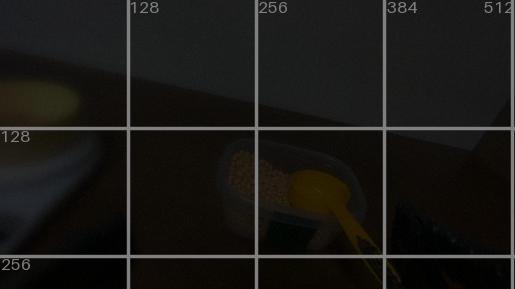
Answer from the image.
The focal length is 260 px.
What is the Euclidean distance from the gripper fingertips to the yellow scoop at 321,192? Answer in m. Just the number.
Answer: 0.206
